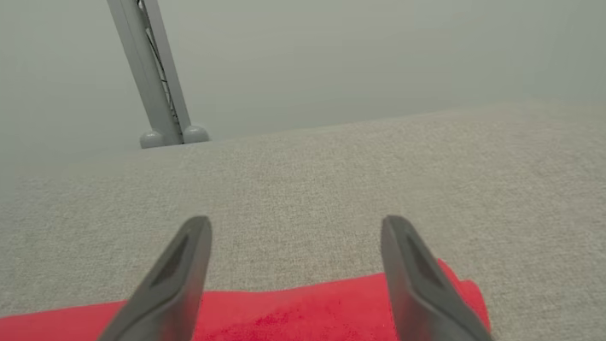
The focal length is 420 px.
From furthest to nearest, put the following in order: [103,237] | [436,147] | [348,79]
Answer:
[348,79]
[436,147]
[103,237]

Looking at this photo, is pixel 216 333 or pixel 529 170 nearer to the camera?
pixel 216 333

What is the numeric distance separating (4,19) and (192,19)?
0.260 meters

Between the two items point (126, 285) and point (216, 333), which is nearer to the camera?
point (216, 333)

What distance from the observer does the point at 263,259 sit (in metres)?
0.210

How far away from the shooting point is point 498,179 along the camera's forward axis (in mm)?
257

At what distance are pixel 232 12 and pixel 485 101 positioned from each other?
417 millimetres

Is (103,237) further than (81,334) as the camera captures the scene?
Yes

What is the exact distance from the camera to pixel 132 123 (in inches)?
26.56

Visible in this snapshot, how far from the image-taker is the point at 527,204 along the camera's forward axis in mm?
233

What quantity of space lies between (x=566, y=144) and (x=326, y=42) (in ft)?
1.315

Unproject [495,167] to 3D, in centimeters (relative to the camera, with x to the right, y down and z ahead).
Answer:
(12.1, -0.2, 27.1)

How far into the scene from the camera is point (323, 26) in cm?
61.5

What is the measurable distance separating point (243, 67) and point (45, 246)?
1.484 feet

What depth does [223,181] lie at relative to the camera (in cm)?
28.7

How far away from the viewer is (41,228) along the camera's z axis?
0.835 ft

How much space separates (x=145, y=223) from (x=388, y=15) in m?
0.492

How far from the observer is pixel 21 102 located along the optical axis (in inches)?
25.15

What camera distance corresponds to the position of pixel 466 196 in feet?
0.802

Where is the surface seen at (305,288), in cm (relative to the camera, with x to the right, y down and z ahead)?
(0.1, 5.3, 18.9)

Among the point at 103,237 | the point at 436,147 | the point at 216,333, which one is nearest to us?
the point at 216,333

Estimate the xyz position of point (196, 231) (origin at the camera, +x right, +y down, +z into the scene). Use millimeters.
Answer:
(-24, 14, 95)
